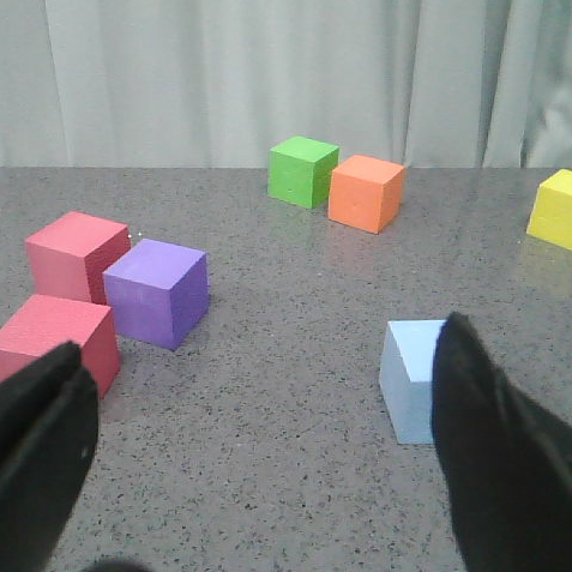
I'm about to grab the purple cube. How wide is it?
9.3 cm.

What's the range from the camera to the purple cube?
44.4 cm.

